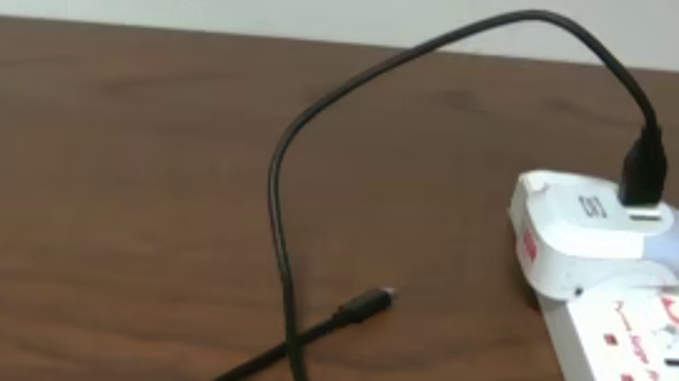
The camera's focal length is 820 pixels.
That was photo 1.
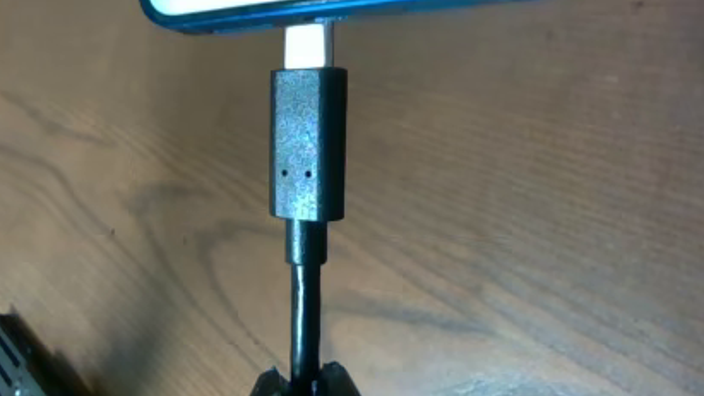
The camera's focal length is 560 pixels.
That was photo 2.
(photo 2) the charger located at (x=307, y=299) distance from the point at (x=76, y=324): 17 inches.
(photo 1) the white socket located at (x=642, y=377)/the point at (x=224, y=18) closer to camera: The white socket located at (x=642, y=377).
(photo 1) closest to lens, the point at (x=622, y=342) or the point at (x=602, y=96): The point at (x=622, y=342).
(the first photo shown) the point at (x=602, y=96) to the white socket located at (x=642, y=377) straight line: 12 inches.
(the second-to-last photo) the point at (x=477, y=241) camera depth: 17 inches.
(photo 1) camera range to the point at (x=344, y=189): 18 inches.
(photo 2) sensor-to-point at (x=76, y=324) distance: 18 inches.
